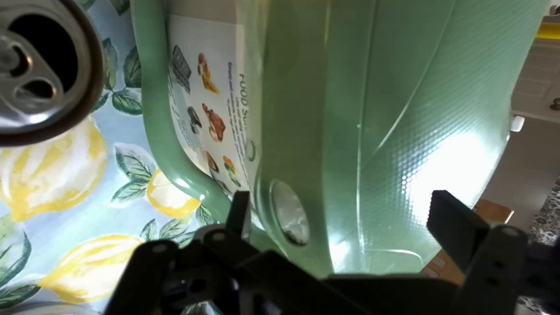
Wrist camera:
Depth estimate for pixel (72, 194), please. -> Somewhere near 26.5 cm.
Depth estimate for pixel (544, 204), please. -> Somewhere near 159.3 cm.
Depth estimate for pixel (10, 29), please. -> Somewhere near 9.3 cm.
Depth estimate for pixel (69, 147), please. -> Somewhere near 25.2 cm.
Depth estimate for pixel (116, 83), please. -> Somewhere near 26.2 cm.
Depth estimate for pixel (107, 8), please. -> Somewhere near 24.1 cm.
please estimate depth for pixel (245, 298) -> Depth: 9.5 cm.
